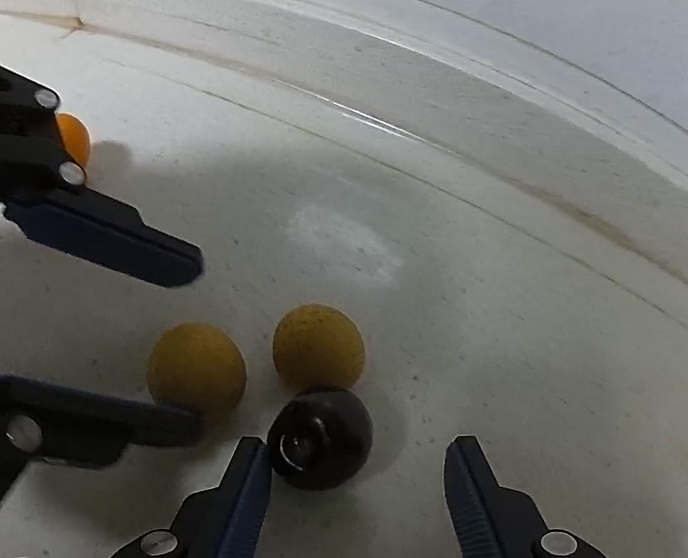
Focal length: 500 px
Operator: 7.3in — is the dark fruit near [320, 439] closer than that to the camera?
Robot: yes
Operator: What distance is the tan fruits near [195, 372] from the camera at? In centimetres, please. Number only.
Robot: 11.9
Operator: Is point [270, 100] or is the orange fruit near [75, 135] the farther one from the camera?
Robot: point [270, 100]
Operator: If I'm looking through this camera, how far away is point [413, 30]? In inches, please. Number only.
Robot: 8.0
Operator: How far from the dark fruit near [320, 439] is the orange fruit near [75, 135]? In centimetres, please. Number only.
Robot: 14.5
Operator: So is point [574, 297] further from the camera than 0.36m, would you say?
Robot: no
